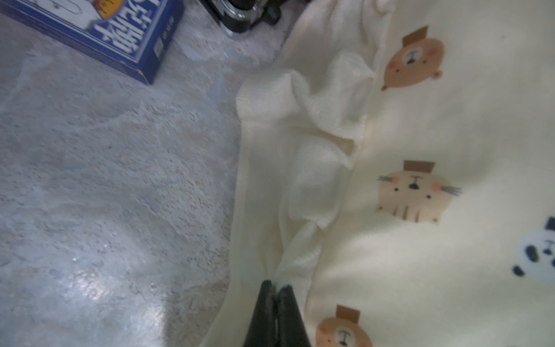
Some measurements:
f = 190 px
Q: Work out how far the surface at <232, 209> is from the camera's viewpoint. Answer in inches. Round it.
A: about 6 inches
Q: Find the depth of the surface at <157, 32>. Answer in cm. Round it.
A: about 12 centimeters
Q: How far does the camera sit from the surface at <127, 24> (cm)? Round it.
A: about 11 centimeters
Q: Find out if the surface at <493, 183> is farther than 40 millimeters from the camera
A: yes
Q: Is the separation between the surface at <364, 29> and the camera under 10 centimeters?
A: no
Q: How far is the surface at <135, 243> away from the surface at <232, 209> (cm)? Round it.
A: about 7 centimeters
